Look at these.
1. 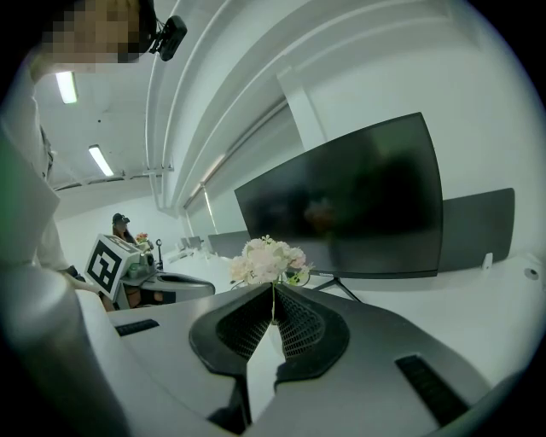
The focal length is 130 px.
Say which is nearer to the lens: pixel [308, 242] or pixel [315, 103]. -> Pixel [308, 242].
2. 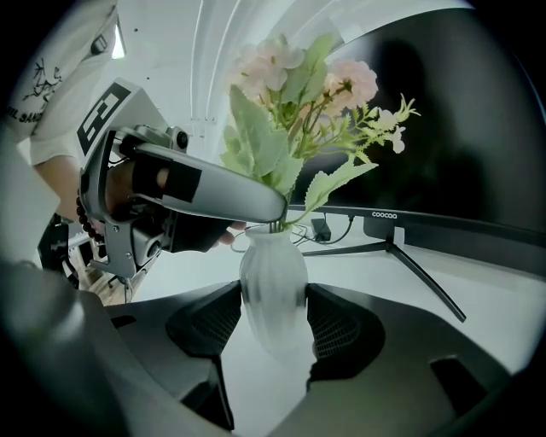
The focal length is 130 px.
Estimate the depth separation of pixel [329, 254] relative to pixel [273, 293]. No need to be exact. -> 216 millimeters.
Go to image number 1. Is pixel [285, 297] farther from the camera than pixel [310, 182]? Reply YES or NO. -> NO.
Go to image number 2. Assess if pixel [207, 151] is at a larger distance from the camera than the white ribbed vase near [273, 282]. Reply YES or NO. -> YES.
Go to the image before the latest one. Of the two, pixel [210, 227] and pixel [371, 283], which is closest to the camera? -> Pixel [371, 283].
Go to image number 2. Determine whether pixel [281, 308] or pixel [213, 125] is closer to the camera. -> Pixel [281, 308].
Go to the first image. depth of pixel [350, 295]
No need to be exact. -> 333 millimeters.
